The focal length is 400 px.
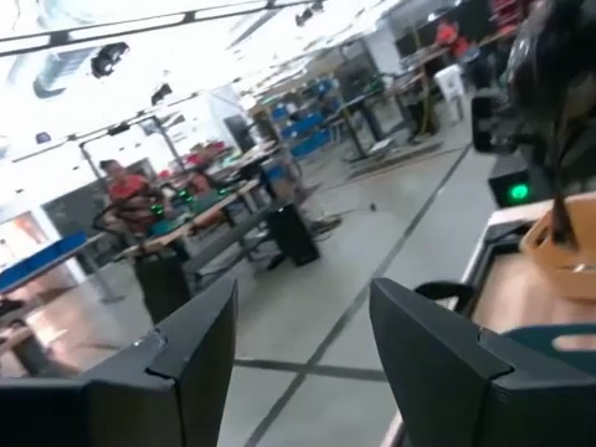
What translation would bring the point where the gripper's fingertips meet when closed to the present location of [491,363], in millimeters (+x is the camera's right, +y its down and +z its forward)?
(27, 2, -46)

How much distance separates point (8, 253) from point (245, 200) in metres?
2.402

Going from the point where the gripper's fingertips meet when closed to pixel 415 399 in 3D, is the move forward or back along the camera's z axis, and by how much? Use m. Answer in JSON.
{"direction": "back", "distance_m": 0.026}

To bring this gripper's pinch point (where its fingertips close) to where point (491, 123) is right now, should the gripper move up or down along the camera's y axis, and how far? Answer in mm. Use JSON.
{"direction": "up", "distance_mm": 107}

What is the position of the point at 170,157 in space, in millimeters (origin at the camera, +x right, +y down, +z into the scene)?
(-1565, -814, 4843)

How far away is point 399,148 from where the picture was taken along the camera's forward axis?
589.5cm

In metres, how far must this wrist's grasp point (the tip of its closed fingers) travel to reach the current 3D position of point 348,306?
2.640

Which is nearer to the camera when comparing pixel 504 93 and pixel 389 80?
pixel 504 93

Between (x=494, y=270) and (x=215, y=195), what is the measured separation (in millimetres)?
3464

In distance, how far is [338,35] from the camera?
5.551m

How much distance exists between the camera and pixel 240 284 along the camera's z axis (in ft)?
13.199

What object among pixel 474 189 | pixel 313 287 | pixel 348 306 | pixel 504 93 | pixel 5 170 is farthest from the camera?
pixel 5 170

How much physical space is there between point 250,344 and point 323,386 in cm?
88.3

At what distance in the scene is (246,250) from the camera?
436.8 centimetres

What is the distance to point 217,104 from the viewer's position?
4896 millimetres

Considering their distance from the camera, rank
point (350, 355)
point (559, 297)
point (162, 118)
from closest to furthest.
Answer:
point (559, 297) → point (350, 355) → point (162, 118)

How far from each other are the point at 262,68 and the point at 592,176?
5557mm

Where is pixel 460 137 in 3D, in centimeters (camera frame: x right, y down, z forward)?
(201.4, -107.8, 516.1)

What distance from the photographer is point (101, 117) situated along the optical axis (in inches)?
178.51

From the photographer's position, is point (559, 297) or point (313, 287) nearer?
point (559, 297)

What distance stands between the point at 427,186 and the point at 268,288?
1.859 m

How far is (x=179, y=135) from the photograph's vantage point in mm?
4887

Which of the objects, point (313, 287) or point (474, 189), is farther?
point (474, 189)

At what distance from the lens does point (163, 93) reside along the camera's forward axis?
4.865m

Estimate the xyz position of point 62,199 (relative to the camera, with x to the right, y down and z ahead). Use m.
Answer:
(-2.505, -0.258, 4.105)

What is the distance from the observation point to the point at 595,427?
0.045m

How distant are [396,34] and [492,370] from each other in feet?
19.801
